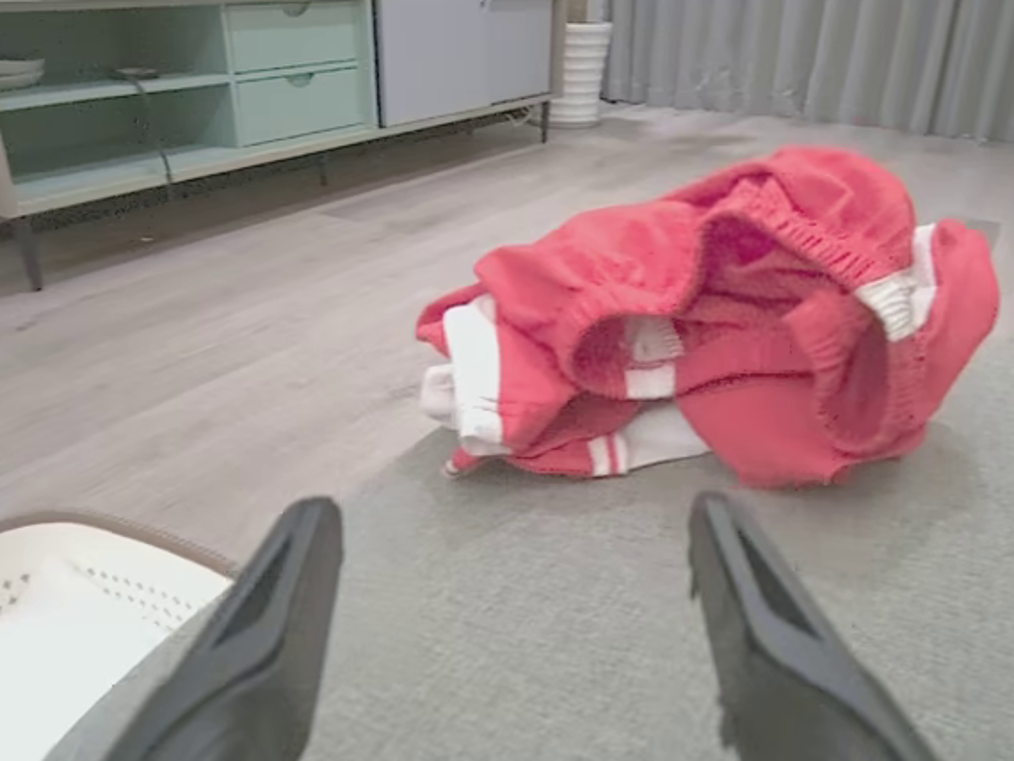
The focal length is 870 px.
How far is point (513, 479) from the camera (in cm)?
34.6
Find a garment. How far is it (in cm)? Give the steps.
Pixel: (724, 310)
Endpoints: (452, 428), (991, 257)
Size in the image = sqrt((991 - 452)^2 + (428 - 257)^2) = 565 px
Actual size ≈ 21.4 cm
Depth = focal length * actual size / size in the image = 870 * 21.4 / 565 = 33.0 cm
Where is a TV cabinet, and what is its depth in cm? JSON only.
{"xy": [171, 75], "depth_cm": 178.2}
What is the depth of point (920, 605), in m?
0.267
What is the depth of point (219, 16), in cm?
176.3
